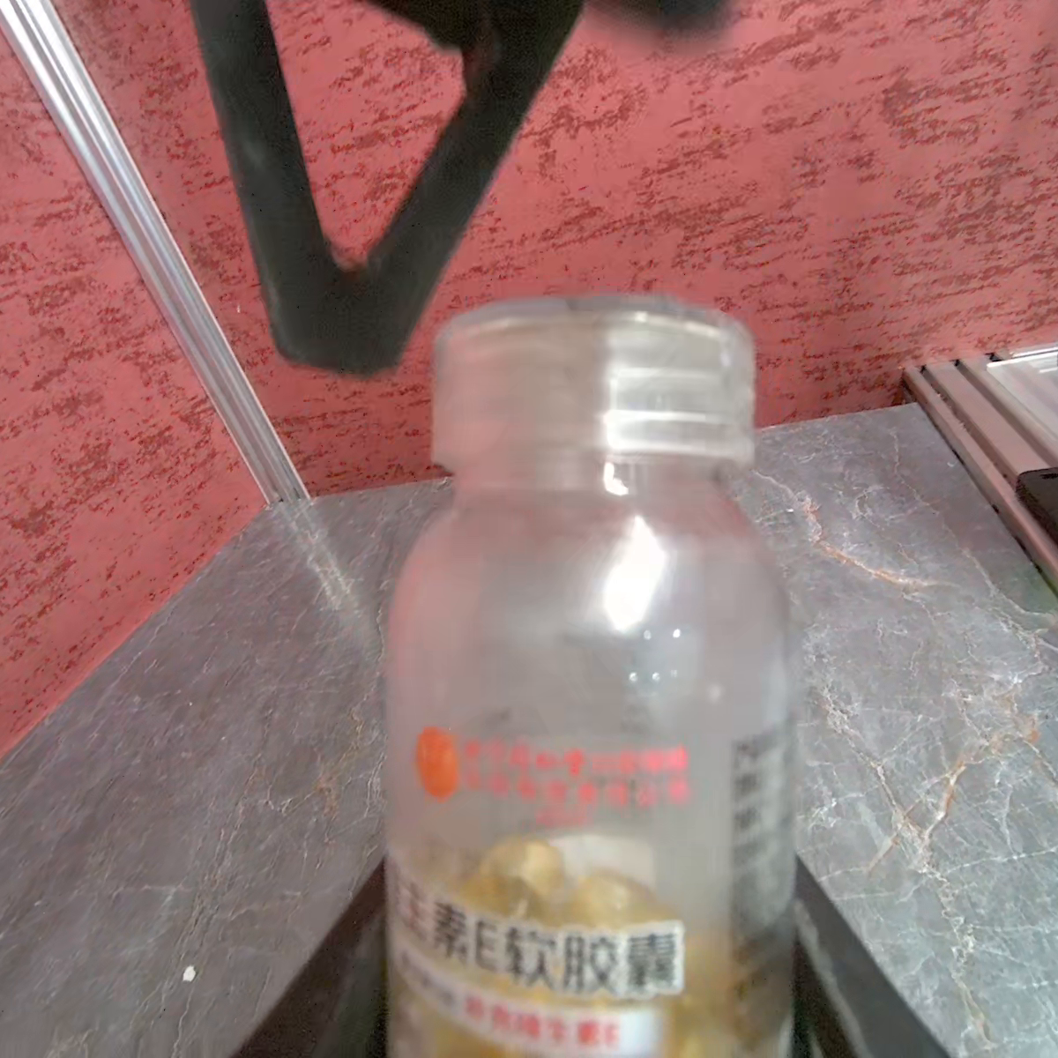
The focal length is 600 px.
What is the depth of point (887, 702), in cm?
29.7
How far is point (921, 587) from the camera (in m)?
0.35
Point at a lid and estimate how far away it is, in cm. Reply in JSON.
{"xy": [619, 376], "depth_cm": 5.9}
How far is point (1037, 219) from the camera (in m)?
0.51
